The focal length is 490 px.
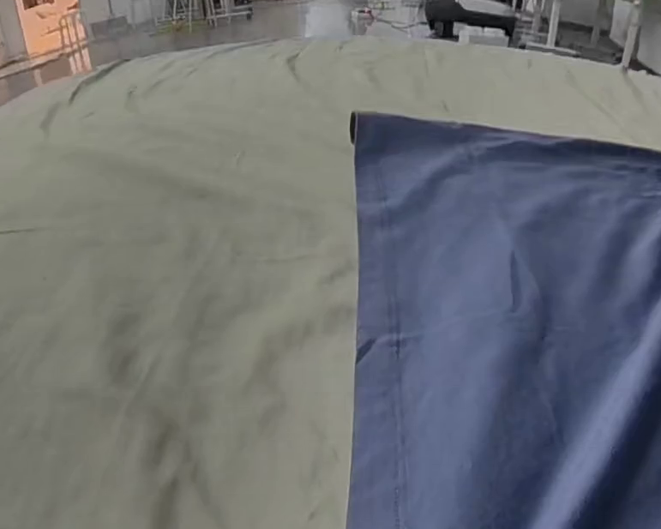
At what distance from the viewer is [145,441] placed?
18.8 cm

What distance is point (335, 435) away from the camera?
188 millimetres

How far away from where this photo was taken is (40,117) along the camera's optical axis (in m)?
0.694

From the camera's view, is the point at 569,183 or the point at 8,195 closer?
the point at 569,183

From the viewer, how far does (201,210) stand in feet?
1.148

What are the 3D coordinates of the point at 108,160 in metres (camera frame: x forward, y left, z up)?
(0.461, 0.219, 0.113)

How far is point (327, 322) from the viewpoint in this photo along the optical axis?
243mm

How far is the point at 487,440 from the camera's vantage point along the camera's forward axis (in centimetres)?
17.8

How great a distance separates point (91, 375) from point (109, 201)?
203 mm

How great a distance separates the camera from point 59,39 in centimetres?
571.3

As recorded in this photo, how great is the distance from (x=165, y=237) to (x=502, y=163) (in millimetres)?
265

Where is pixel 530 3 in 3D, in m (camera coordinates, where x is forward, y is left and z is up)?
(3.945, -1.735, 2.508)

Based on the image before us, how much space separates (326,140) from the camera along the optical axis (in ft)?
1.479

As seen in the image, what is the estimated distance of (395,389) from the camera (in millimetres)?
204

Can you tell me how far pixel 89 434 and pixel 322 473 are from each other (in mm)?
108

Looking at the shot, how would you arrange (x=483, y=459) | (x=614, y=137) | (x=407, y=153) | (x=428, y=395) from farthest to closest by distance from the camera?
(x=614, y=137)
(x=407, y=153)
(x=428, y=395)
(x=483, y=459)

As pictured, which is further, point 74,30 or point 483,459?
point 74,30

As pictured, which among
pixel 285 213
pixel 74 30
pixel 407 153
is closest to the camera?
pixel 285 213

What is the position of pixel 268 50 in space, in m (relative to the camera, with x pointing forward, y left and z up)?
(0.879, 0.115, 0.409)

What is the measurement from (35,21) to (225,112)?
23.622ft

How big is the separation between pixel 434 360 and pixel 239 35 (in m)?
4.713

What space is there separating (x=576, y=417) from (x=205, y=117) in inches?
19.44

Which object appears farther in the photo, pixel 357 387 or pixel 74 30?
pixel 74 30
